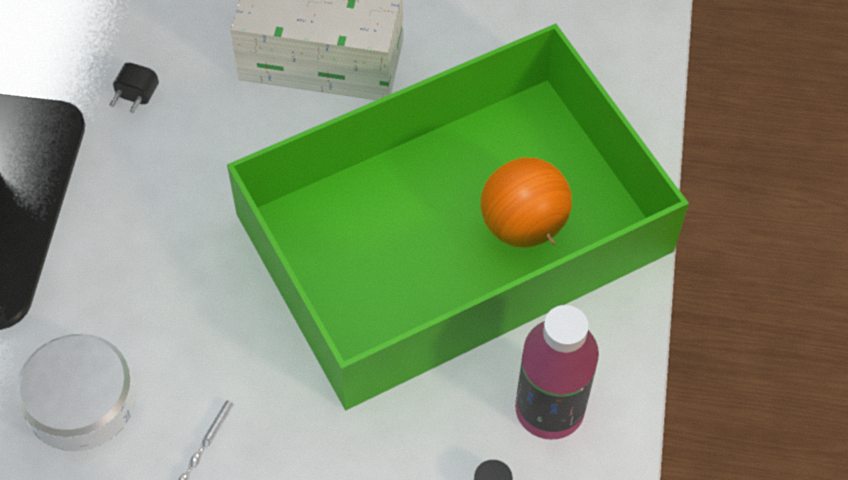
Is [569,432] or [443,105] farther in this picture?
[443,105]

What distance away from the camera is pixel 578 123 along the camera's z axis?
4.184 feet

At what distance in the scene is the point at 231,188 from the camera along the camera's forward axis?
3.922 ft

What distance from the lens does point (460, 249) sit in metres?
1.211

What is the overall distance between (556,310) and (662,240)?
7.42 inches

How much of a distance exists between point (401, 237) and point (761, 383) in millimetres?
880

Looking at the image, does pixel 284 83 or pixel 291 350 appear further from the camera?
pixel 284 83

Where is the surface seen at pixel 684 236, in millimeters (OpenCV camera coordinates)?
(360, -5, 2056)

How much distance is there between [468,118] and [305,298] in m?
0.259

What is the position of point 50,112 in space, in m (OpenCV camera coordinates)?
(-0.318, -0.109, 1.269)

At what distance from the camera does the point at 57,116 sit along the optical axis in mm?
1266

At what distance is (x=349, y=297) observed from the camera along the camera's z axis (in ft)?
3.898

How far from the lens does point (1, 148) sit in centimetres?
124.9

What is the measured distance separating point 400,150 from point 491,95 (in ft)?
0.301

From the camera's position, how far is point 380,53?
1231 mm

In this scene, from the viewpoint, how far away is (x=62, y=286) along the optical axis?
1194 millimetres

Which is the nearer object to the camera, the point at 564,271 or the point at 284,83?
the point at 564,271
